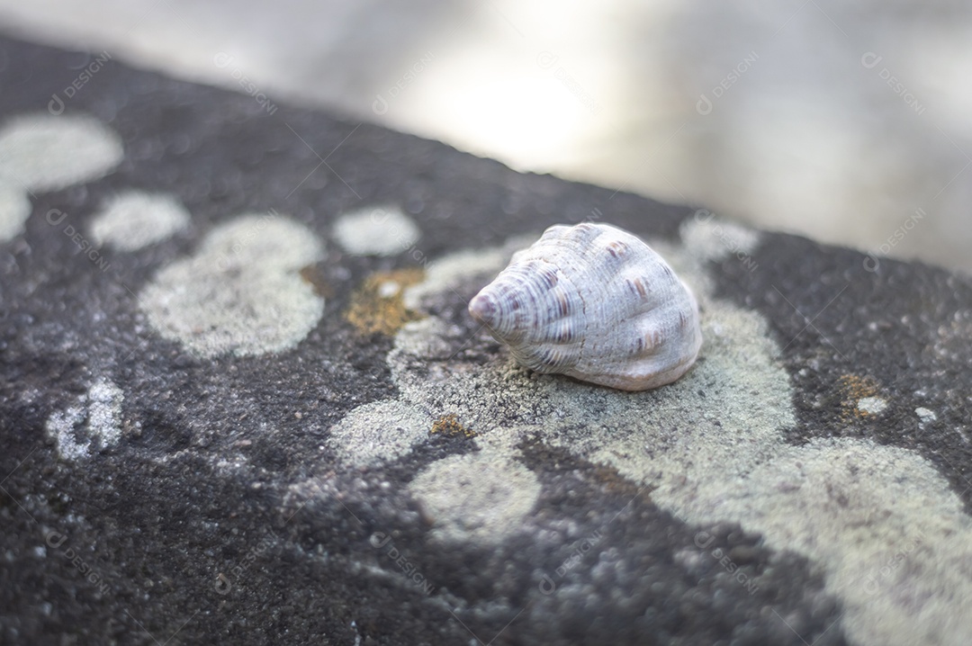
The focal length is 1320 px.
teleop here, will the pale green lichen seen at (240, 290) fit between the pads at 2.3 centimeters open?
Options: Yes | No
No

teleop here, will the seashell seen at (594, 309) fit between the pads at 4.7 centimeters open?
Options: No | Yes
Yes

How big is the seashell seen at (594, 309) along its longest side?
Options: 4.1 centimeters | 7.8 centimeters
4.1 centimeters

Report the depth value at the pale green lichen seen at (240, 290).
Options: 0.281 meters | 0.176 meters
0.281 meters

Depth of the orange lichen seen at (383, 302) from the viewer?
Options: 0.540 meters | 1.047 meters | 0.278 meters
0.278 meters

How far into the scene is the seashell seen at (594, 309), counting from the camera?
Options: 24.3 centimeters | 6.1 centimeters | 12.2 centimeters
24.3 centimeters

